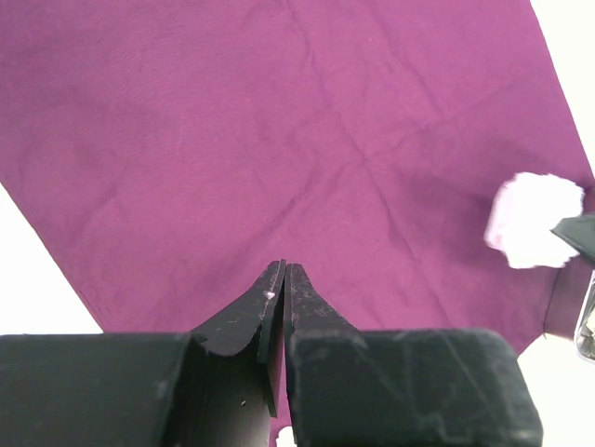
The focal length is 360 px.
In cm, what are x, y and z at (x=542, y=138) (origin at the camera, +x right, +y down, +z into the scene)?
(31.1, -11.6, 46.2)

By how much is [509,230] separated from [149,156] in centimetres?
33.4

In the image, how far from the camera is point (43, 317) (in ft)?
1.003

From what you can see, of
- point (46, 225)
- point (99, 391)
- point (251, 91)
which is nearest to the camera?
point (99, 391)

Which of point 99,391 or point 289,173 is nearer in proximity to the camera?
point 99,391

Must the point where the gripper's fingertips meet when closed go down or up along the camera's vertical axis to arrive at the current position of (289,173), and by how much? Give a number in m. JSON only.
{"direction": "up", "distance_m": 0.071}

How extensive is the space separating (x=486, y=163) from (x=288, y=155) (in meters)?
0.248

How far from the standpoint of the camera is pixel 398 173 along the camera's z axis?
0.403 meters

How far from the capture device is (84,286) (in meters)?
0.312

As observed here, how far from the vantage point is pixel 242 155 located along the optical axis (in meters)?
0.352

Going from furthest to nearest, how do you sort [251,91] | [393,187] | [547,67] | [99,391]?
[547,67] > [393,187] > [251,91] > [99,391]

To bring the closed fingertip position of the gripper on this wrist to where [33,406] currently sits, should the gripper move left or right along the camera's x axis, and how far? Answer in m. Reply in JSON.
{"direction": "left", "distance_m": 0.017}

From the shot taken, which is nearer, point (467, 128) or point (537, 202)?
point (537, 202)

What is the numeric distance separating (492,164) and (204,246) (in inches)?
13.85

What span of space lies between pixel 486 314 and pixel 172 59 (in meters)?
0.447

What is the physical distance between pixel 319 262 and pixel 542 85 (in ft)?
1.219

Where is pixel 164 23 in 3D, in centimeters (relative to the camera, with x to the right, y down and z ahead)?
(-12.4, -18.7, 32.8)

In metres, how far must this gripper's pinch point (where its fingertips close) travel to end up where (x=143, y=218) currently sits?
0.224

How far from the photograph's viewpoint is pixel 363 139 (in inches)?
15.34

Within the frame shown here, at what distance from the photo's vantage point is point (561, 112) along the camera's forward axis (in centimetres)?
47.1

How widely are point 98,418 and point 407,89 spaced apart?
433mm

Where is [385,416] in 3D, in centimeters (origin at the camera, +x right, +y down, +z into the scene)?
(0.7, 1.5, 2.9)

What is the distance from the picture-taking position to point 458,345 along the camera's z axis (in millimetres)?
34

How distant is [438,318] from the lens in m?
0.423

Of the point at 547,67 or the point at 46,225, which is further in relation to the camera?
the point at 547,67

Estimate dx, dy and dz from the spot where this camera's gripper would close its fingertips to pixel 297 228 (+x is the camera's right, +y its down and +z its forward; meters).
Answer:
(0.003, -0.016, 0.221)

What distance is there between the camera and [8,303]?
11.76 inches
